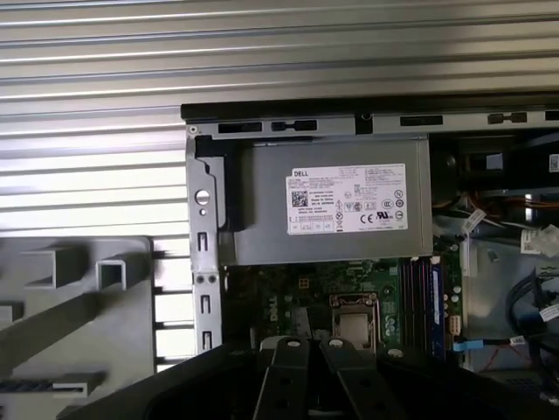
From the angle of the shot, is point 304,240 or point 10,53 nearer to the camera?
point 304,240

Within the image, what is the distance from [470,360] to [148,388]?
15.99 inches

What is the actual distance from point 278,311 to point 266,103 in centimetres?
23.3

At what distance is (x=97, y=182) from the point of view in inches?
14.82

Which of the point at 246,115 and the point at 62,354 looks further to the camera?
the point at 62,354

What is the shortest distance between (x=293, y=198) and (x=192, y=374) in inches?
5.62

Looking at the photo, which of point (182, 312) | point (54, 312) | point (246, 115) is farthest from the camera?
point (182, 312)

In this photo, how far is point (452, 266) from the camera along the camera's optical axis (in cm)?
37.0

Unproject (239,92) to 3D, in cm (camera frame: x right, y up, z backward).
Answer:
(-4.3, 13.1, -37.2)

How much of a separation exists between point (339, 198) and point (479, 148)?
97 millimetres

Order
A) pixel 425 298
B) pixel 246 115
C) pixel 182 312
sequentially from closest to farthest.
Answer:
pixel 246 115 → pixel 425 298 → pixel 182 312

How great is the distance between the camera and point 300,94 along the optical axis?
14.63 inches

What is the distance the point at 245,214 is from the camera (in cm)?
22.2

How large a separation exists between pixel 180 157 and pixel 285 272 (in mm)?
168

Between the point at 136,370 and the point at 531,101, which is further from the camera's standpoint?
the point at 136,370

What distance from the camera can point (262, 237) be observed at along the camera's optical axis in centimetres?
22.3

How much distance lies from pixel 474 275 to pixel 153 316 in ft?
1.17

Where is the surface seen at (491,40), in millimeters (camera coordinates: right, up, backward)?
(228, 186, -368)

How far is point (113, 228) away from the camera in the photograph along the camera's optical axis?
1.238ft

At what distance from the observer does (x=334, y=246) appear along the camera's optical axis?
8.81 inches

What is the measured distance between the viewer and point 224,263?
0.728ft

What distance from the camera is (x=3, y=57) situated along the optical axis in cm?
37.4

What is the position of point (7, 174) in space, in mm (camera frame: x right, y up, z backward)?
(-302, 43, -377)
